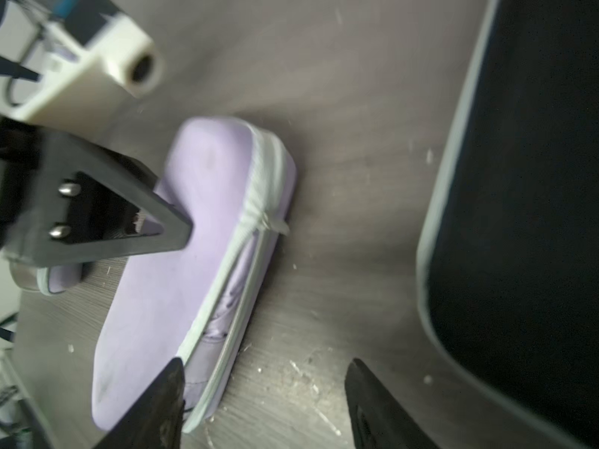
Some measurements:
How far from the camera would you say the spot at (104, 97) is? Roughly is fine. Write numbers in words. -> fifteen centimetres
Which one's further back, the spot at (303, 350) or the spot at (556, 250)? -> the spot at (303, 350)
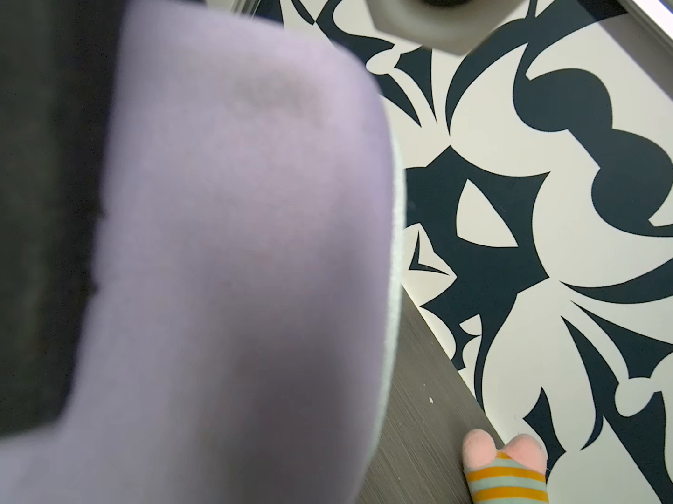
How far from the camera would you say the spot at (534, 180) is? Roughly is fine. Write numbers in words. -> forty-five centimetres
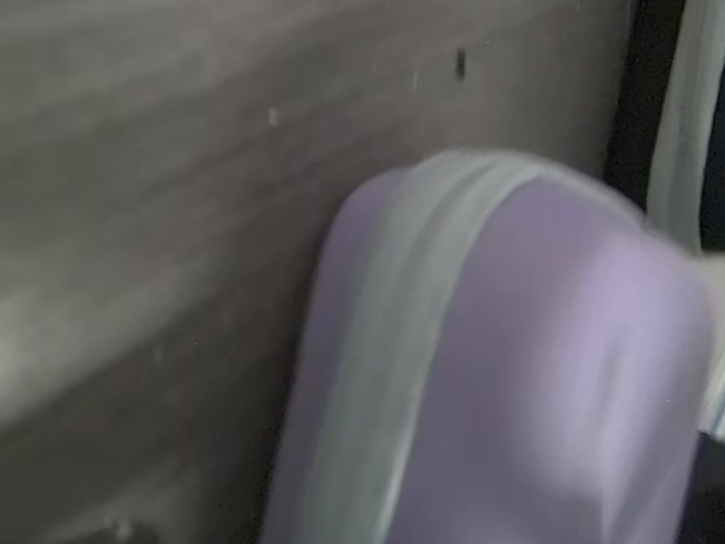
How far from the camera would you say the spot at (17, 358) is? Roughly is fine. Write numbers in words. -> seven centimetres
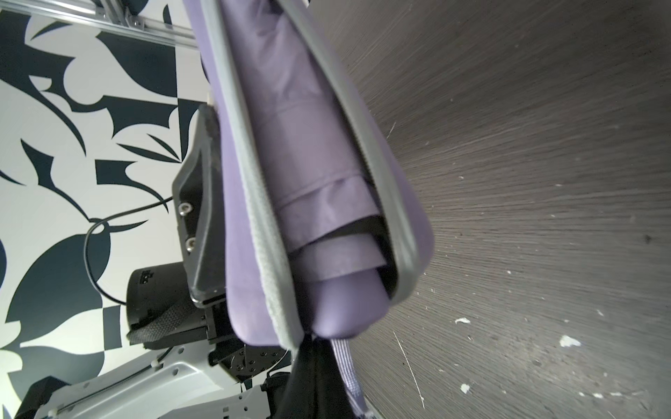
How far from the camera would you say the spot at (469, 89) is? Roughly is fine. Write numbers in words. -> twenty-one centimetres
